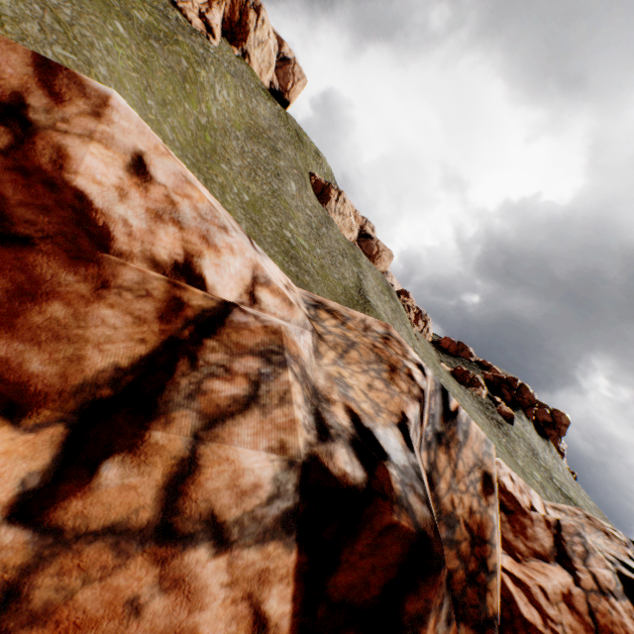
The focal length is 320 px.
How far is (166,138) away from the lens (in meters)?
23.4

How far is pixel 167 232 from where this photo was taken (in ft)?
13.8

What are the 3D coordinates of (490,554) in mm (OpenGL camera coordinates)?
(3837, -5236, -6996)

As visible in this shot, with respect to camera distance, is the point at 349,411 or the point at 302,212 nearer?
the point at 349,411

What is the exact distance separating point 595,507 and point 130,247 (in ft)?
254

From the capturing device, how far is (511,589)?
10102mm

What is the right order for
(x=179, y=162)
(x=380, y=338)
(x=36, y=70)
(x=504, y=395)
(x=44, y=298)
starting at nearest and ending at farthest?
(x=44, y=298), (x=36, y=70), (x=179, y=162), (x=380, y=338), (x=504, y=395)

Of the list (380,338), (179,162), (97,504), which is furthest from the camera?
(380,338)

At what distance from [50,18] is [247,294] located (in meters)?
21.3

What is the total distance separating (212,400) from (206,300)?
1.23 meters

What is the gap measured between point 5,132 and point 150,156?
1353 mm

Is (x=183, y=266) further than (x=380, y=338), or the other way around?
(x=380, y=338)

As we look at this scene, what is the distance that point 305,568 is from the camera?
11.6ft

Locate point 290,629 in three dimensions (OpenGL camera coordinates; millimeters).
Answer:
(-278, -3310, -3357)

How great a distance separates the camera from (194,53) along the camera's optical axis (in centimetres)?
3431

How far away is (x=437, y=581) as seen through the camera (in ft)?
13.3

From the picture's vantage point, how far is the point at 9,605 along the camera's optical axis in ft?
7.34

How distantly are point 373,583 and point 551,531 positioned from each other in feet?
44.6

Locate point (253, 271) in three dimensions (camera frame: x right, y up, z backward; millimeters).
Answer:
(-1031, 727, -5113)

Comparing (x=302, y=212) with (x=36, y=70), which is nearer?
(x=36, y=70)

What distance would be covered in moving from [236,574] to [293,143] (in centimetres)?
7725

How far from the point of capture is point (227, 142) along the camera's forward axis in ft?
118

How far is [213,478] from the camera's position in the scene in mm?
3150
